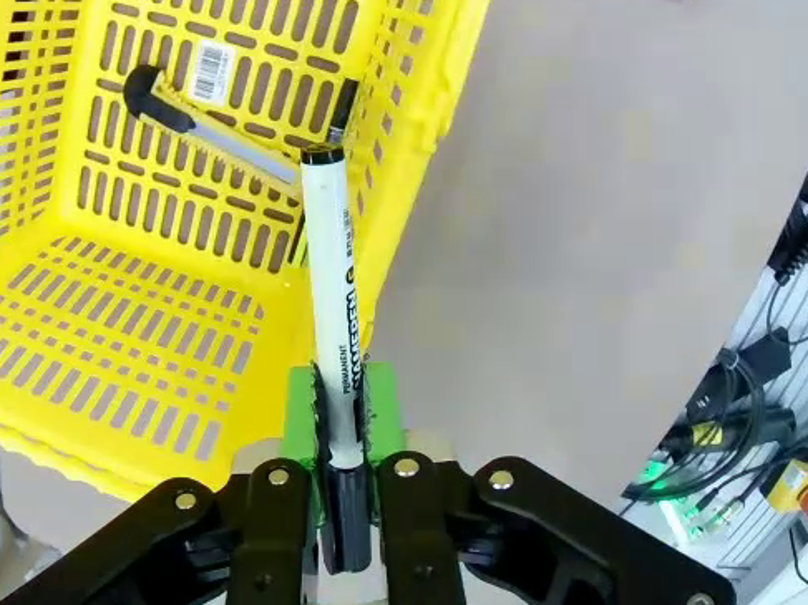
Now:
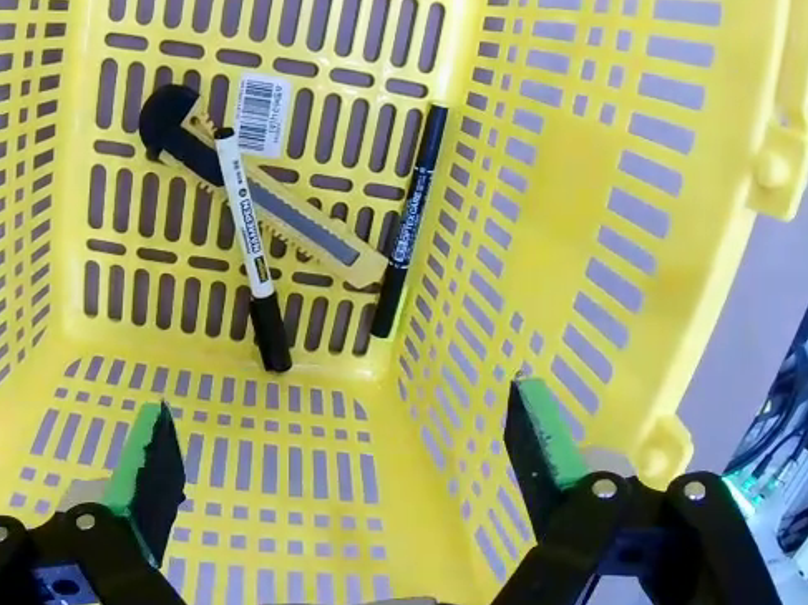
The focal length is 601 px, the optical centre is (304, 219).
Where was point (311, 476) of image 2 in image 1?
[197, 344]
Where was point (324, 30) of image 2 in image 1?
[263, 14]
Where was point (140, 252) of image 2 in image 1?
[119, 164]
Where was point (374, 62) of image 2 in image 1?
[299, 41]
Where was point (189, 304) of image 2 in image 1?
[150, 209]
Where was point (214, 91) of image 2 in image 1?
[182, 52]
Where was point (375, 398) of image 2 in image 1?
[276, 307]
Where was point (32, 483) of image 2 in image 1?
[0, 304]
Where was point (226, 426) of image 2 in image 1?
[150, 298]
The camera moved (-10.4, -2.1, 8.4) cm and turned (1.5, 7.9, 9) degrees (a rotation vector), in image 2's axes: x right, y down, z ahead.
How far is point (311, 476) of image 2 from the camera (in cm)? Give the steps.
Match in image 1: (197, 344)
Lens distortion: too large to triangulate
Depth ≈ 26.4 cm
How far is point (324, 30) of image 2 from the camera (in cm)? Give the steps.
Match in image 1: (263, 14)
Lens distortion: too large to triangulate
Depth ≈ 27.6 cm
